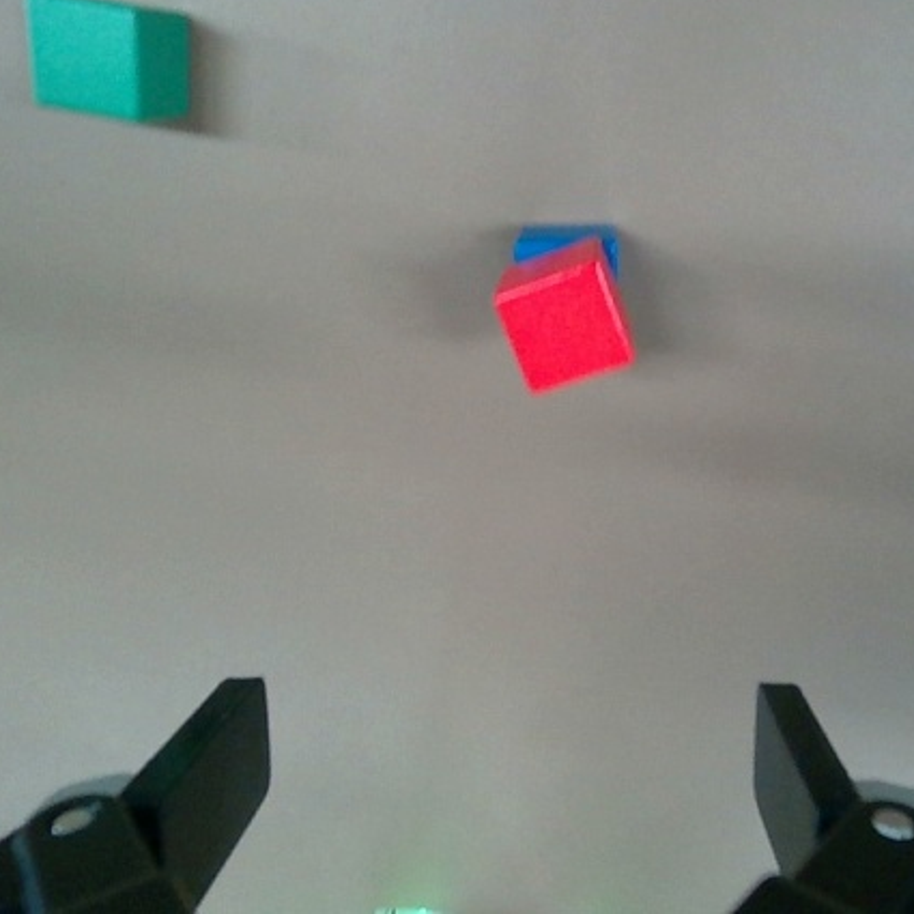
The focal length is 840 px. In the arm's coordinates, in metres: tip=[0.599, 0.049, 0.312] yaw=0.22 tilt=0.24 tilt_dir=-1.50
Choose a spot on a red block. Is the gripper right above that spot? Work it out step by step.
Red block: pixel (562, 317)
Going straight down, the gripper lands at: (561, 365)
Gap right in the image ≈ 0.001 m
Gap up in the image ≈ 0.021 m
Image right, in the arm's axes = (cos(yaw), sin(yaw)) = (cos(0.22), sin(0.22)) = (0.976, 0.218)
Image up, in the arm's axes = (-sin(yaw), cos(yaw)) = (-0.218, 0.976)
Move = gap right · image right + gap up · image up = 0.001 · (0.976, 0.218) + 0.021 · (-0.218, 0.976) = (-0.004, 0.021) m
New position = tip + move = (0.599, 0.049) + (-0.004, 0.021) = (0.595, 0.070) m
Length of the move = √((-0.004)² + 0.021²) = 0.021 m
Lined up (within 0.02 m)? 0.021 ≥ 0.02, so no
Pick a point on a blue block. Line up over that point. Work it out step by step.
Blue block: pixel (538, 244)
Going straight down, the gripper lands at: (561, 365)
Gap right in the image ≈ -0.013 m
Gap up in the image ≈ 0.045 m
Image right, in the arm's axes = (cos(yaw), sin(yaw)) = (cos(0.22), sin(0.22)) = (0.976, 0.218)
Image up, in the arm's axes = (-sin(yaw), cos(yaw)) = (-0.218, 0.976)
Move = gap right · image right + gap up · image up = -0.013 · (0.976, 0.218) + 0.045 · (-0.218, 0.976) = (-0.022, 0.041) m
New position = tip + move = (0.599, 0.049) + (-0.022, 0.041) = (0.577, 0.090) m
Length of the move = √((-0.022)² + 0.041²) = 0.047 m
Lined up to begin with (within 0.02 m)? 0.047 ≥ 0.02, so no
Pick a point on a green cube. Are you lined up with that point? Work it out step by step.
Green cube: pixel (108, 56)
Going straight down, the gripper lands at: (561, 365)
Gap right in the image ≈ -0.200 m
Gap up in the image ≈ 0.132 m
Image right, in the arm's axes = (cos(yaw), sin(yaw)) = (cos(0.22), sin(0.22)) = (0.976, 0.218)
Image up, in the arm's axes = (-sin(yaw), cos(yaw)) = (-0.218, 0.976)
Move = gap right · image right + gap up · image up = -0.200 · (0.976, 0.218) + 0.132 · (-0.218, 0.976) = (-0.224, 0.085) m
New position = tip + move = (0.599, 0.049) + (-0.224, 0.085) = (0.375, 0.134) m
Length of the move = √((-0.224)² + 0.085²) = 0.240 m
Lined up (within 0.02 m)? 0.240 ≥ 0.02, so no
